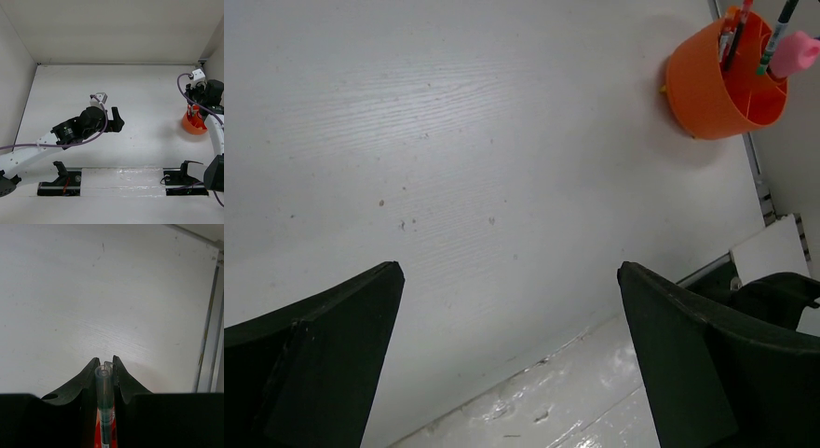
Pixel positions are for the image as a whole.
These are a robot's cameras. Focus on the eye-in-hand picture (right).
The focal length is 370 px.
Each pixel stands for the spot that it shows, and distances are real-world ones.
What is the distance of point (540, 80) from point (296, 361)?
0.40 metres

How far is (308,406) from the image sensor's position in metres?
0.09

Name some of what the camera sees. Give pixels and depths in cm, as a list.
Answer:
- pink-capped cylinder (799, 51): 39.4 cm
- tub (708, 89): 43.6 cm

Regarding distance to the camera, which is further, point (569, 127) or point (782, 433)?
point (569, 127)

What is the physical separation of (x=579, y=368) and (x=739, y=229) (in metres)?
0.35

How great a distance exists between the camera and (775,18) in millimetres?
585

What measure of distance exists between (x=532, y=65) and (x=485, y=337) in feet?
0.99

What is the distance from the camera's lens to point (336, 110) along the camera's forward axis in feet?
1.03

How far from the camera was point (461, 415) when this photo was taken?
34.9 centimetres

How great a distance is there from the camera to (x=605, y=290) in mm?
440

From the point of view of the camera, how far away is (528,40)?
412 mm

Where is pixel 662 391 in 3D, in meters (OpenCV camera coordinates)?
(0.041, 0.048, 0.108)

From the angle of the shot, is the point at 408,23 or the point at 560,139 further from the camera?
the point at 560,139

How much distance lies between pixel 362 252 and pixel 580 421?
0.30m

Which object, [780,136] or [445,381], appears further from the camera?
[780,136]

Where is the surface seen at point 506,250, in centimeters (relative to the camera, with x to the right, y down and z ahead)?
(-1.9, 2.2, 38.3)

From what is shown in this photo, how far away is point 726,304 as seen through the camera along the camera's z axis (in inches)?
17.10

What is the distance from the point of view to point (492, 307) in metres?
0.37
